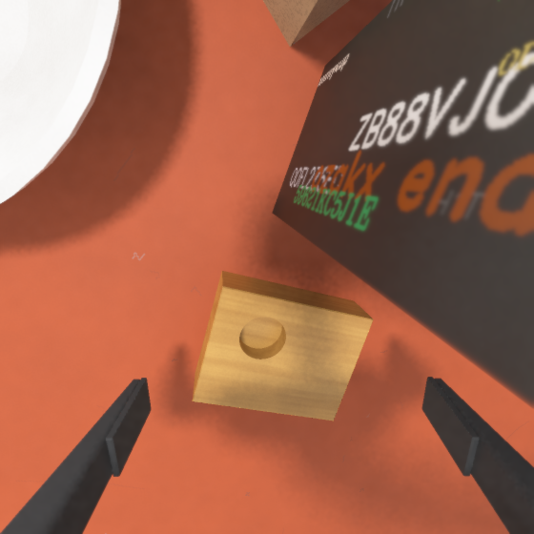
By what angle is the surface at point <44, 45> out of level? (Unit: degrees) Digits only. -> 43
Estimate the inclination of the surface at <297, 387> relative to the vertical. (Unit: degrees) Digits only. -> 90
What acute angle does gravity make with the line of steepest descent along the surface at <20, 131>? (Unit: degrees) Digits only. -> 40
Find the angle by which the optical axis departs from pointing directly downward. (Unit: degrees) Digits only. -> 19
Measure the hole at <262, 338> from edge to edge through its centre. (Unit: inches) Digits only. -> 1
